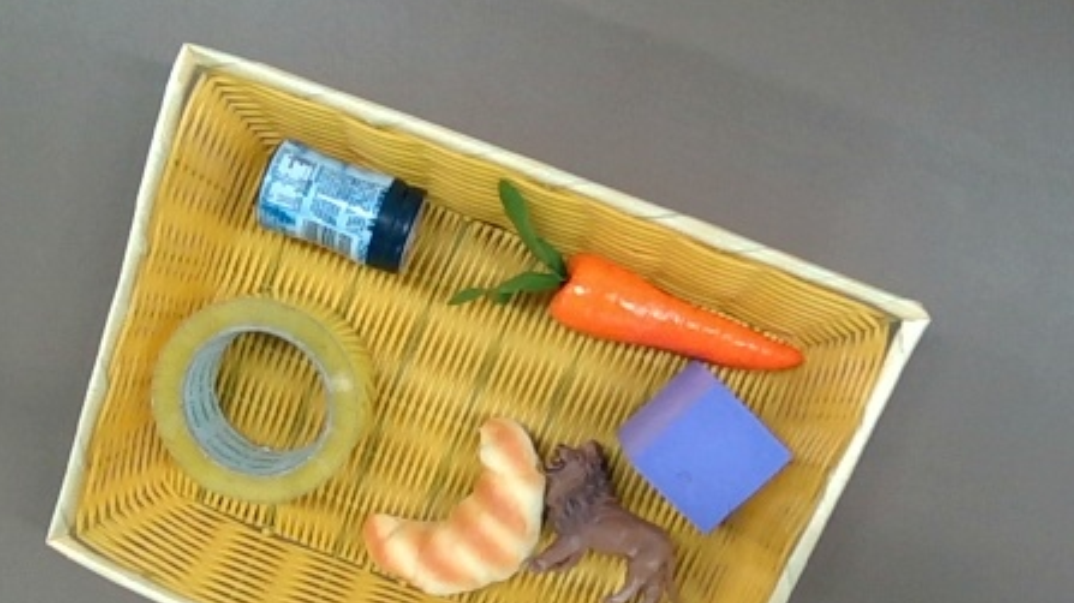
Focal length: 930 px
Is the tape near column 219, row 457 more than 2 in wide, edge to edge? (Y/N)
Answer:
Y
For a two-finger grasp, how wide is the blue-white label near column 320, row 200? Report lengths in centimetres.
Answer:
4.1 cm
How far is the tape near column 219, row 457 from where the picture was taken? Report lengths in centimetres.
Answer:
50.6 cm
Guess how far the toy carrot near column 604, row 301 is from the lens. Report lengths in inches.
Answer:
19.2 in
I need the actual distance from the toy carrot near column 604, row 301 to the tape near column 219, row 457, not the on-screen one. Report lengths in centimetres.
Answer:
22.4 cm
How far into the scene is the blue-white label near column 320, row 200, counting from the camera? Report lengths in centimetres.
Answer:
46.9 cm
